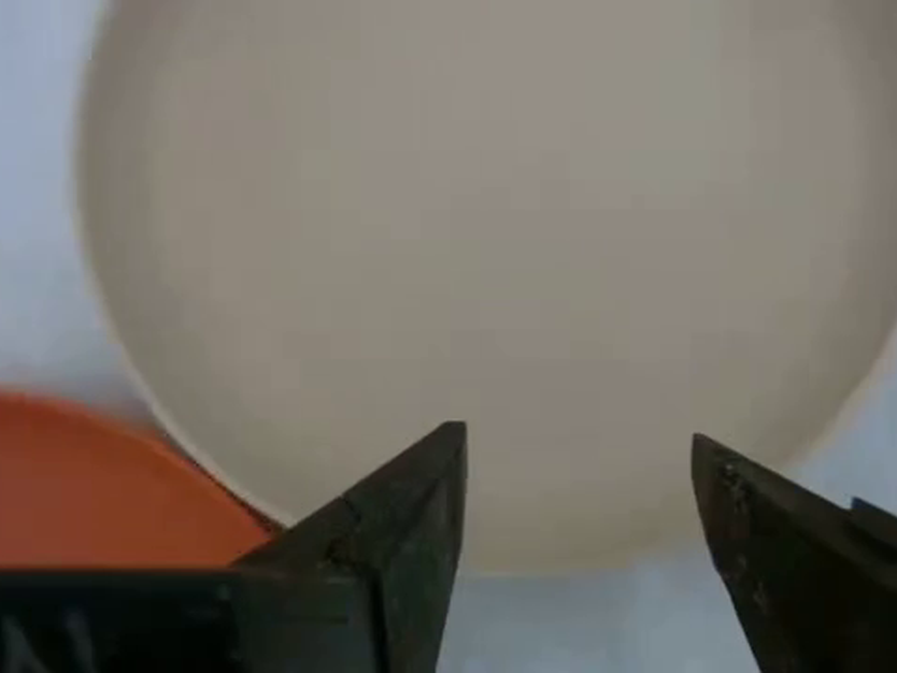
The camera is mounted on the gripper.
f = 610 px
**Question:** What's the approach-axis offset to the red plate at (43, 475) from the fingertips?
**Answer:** About 5.7 centimeters.

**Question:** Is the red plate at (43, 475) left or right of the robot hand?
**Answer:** My answer: left.

